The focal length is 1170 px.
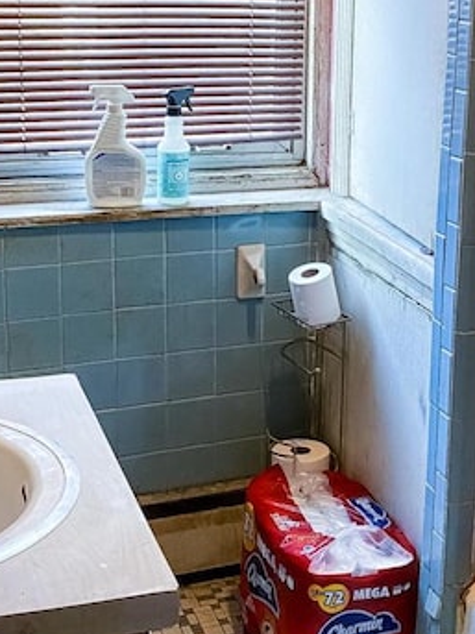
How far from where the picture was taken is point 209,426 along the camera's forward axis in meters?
2.53

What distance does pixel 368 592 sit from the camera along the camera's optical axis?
6.83 ft

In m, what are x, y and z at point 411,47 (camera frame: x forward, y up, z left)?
(2.09, 0.49, -0.32)

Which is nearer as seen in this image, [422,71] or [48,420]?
[48,420]

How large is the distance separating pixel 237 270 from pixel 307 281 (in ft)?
0.67

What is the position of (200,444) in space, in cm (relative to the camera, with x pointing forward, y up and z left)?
(254, -27, 8)

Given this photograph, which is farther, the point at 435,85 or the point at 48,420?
the point at 435,85

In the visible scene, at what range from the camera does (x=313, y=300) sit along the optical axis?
230 centimetres

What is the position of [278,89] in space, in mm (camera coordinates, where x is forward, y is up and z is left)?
(2484, 488, -87)

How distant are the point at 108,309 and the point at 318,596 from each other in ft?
2.33

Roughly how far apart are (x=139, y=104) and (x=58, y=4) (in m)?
0.26

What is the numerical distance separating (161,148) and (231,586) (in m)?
0.96

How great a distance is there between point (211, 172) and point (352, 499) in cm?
74

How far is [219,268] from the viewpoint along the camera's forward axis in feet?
7.97

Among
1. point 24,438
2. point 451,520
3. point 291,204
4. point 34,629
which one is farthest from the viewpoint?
point 291,204

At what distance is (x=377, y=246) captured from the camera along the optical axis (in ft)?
7.21

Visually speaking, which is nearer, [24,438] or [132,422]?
[24,438]

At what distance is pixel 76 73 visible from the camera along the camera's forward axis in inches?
91.4

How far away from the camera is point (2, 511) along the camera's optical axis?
59.1 inches

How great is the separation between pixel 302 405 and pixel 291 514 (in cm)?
40

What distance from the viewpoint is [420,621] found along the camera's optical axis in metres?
2.12

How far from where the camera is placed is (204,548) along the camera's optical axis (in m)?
2.60

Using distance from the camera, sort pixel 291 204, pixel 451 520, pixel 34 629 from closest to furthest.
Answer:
pixel 34 629 → pixel 451 520 → pixel 291 204
